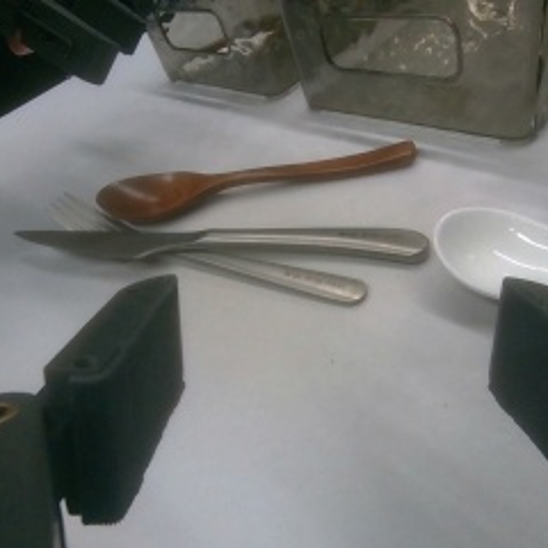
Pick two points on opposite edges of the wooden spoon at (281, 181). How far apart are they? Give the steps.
Real size ≈ 17.4 cm
Edges: (97, 205), (407, 166)
Size in the image = √((407 - 97)² + (205 - 166)²) = 312 px
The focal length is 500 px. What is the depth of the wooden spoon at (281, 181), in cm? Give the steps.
Distance from the camera = focal length × real size / size in the image = 500 × 17.4 / 312 = 27.9 cm
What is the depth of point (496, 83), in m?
0.229
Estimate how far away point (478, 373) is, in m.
0.168
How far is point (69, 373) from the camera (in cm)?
6.7
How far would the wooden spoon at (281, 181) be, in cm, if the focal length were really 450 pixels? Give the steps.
Distance from the camera = focal length × real size / size in the image = 450 × 17.4 / 312 = 25.1 cm
